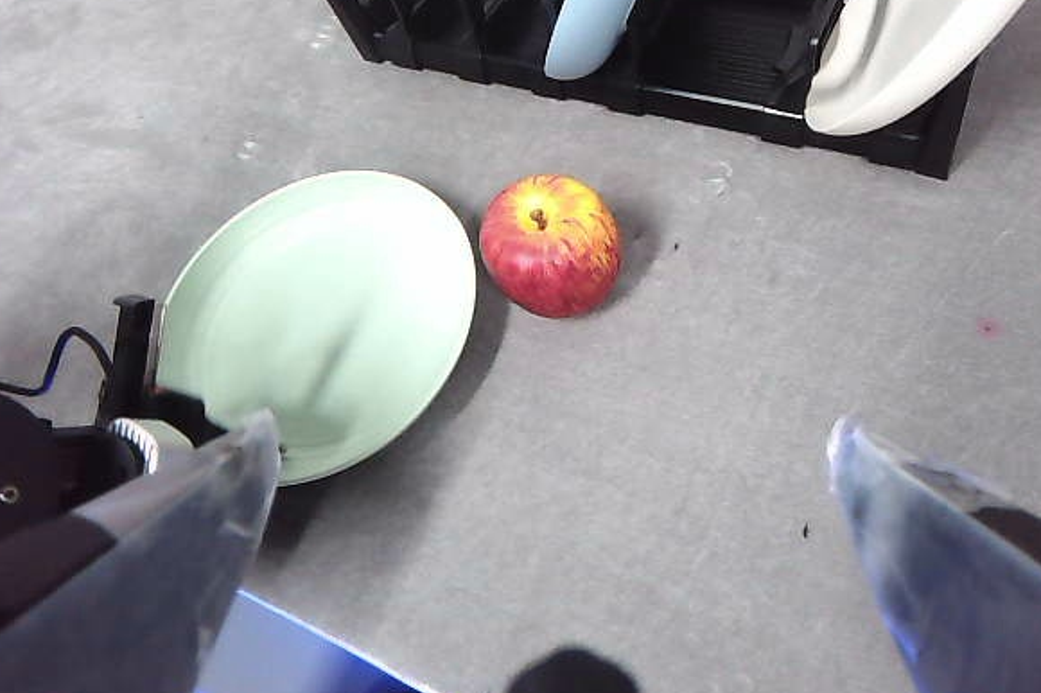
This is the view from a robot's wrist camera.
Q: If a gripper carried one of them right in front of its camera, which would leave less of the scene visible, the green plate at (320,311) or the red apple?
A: The green plate.
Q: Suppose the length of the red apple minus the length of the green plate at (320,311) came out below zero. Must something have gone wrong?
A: No.
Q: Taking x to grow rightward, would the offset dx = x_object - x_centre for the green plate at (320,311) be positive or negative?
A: Negative.
